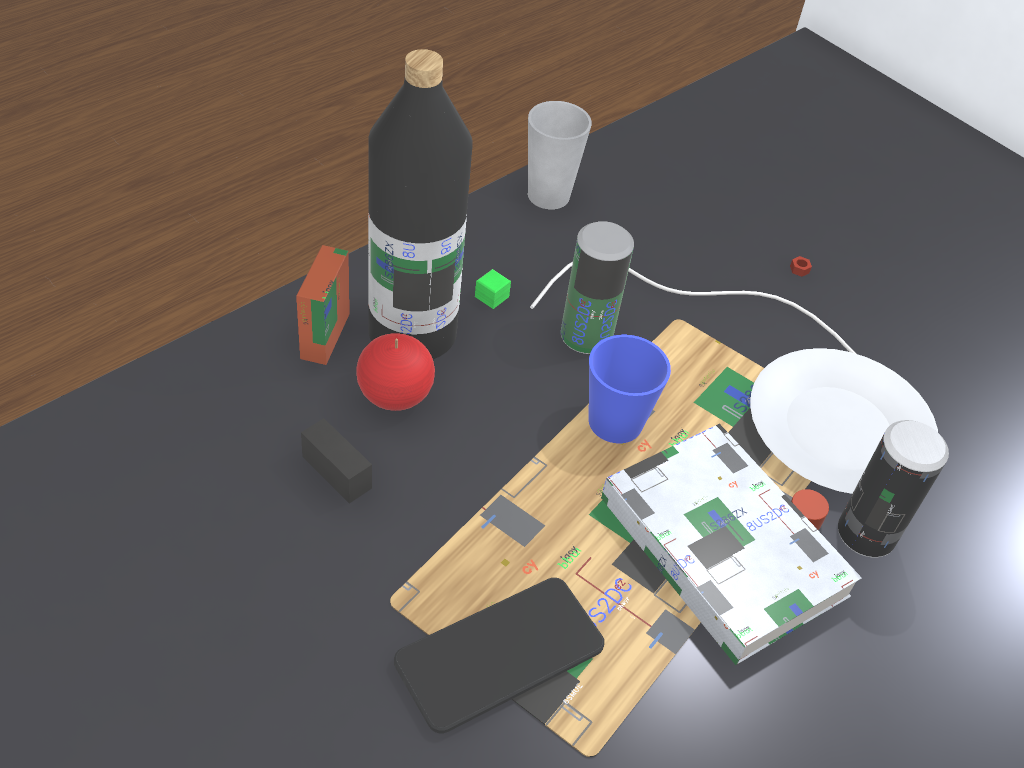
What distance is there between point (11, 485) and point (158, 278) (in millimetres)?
1067

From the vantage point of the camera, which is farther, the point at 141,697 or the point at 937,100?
the point at 937,100

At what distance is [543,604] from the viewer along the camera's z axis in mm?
965

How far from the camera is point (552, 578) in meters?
0.983

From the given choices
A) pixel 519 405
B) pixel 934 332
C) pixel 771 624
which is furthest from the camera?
pixel 934 332

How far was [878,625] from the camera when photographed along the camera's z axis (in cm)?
99.4

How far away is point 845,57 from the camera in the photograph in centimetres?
157.5

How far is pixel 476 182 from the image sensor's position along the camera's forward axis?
227.3cm

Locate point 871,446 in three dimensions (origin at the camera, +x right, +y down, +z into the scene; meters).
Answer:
(0.342, 0.059, 1.117)

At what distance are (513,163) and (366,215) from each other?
13.04 inches

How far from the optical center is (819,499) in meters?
1.047

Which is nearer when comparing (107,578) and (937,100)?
(107,578)

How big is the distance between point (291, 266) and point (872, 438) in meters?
1.227

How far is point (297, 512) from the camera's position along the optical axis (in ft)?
3.327

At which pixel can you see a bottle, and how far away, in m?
(418, 209), 0.996 m

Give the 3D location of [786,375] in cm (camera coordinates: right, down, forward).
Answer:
(27.0, -0.8, 115.6)

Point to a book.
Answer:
[729, 541]

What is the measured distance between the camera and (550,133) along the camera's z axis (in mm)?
1295

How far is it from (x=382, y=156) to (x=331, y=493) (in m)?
0.295
